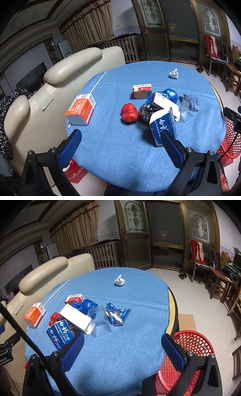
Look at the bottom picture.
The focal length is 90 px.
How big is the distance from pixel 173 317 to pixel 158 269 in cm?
239.5

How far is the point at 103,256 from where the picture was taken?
79.09 inches

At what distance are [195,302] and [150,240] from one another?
1.801 m

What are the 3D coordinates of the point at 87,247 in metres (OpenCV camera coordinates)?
(-0.888, -1.514, 1.933)

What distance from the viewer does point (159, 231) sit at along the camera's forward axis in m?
1.664

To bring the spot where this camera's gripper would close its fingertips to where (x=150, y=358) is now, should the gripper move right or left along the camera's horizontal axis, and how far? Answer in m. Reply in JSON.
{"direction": "right", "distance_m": 0.069}

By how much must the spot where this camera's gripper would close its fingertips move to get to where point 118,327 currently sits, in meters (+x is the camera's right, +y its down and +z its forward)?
(-0.012, 0.029, 0.153)

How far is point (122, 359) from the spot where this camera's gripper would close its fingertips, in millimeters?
120

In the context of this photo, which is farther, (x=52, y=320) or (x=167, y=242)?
(x=167, y=242)

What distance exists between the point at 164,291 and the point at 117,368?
36.5 cm

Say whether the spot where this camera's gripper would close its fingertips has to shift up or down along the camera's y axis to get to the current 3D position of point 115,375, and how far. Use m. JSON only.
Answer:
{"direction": "down", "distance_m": 0.124}

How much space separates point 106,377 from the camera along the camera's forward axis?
16.8 centimetres

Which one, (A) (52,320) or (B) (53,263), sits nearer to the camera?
(A) (52,320)

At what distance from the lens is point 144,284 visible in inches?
18.10

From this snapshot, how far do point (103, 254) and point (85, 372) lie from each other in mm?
2315

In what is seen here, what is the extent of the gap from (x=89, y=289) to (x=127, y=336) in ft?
1.203

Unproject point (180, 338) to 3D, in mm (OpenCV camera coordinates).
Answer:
(224, 121, 287)

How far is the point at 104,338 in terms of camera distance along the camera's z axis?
257 millimetres

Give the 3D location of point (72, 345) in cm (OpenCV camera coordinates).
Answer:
(-5.0, 3.9, 7.7)

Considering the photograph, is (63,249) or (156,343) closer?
(156,343)

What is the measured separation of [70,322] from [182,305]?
4.483 ft

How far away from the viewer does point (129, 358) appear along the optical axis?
8.02 inches

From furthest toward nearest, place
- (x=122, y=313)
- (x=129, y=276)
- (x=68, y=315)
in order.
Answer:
(x=129, y=276) → (x=122, y=313) → (x=68, y=315)

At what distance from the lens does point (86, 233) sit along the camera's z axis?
2200 millimetres

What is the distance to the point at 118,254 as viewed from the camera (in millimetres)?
1970

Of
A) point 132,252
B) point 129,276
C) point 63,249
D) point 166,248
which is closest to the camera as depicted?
point 129,276

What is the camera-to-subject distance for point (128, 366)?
186 millimetres
